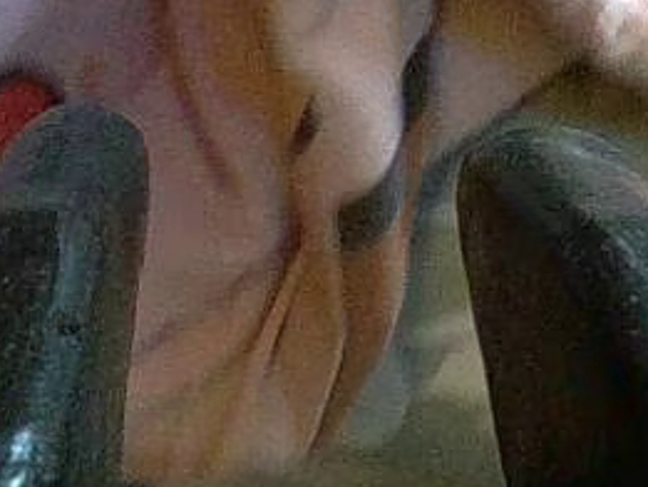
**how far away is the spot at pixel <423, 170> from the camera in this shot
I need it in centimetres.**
24.4 cm.

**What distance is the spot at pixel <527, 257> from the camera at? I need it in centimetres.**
8.8 cm.

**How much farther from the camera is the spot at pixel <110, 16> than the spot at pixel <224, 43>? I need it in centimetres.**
4.4 cm.

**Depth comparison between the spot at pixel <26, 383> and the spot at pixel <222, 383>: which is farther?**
The spot at pixel <222, 383>.

